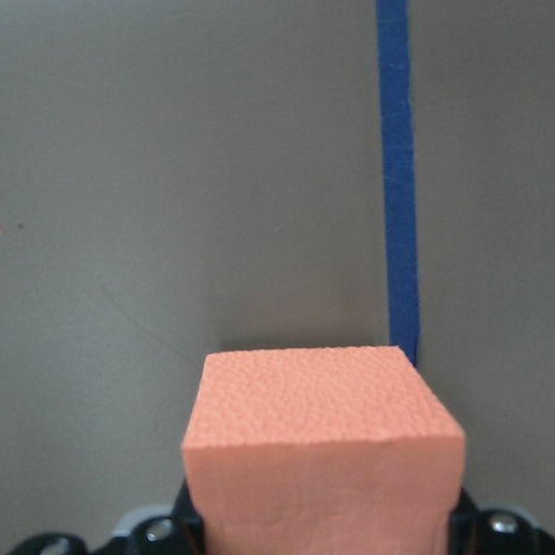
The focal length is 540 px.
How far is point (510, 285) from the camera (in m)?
0.18
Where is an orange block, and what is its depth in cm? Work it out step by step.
Pixel: (323, 451)
Edges: (183, 450), (464, 450)
Size in pixels = 464 - 183 = 281 px
Physical size ≈ 6.3 cm
Distance = focal length · physical size / size in pixels = 540 · 6.3 / 281 = 12.1 cm
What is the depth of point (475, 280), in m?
0.18
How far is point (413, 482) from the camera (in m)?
0.12
